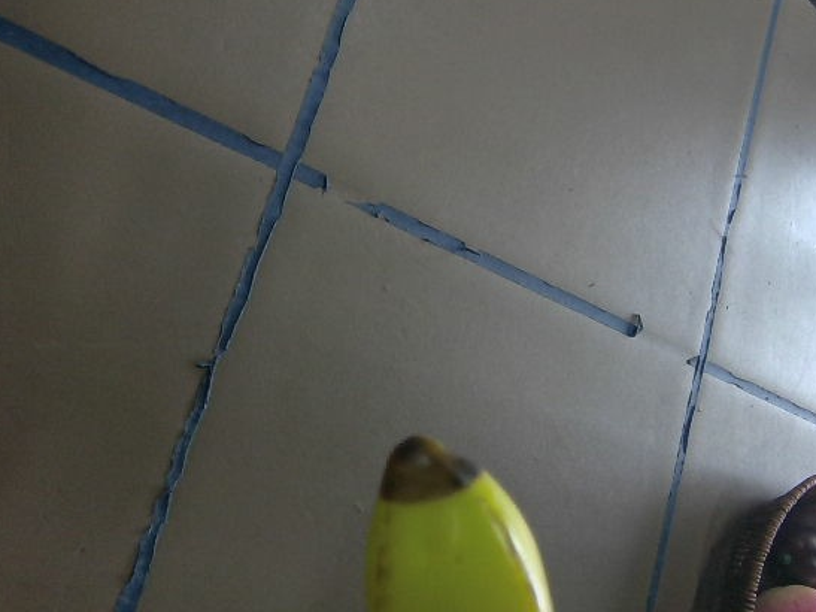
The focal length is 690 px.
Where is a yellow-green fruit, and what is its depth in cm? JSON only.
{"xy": [451, 548], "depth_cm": 12.4}
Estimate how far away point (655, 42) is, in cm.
55.2
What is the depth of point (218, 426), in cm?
34.4
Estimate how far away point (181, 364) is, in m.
0.334
